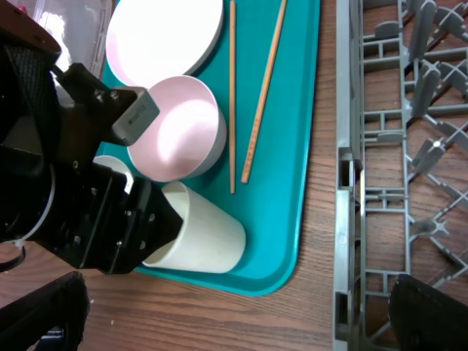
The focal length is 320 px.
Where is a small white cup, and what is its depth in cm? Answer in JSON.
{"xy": [206, 234], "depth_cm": 26.8}
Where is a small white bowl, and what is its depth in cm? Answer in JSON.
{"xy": [183, 129], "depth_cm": 38.5}
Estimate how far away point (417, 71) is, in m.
0.286
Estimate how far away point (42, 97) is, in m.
0.158
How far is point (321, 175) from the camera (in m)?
0.319
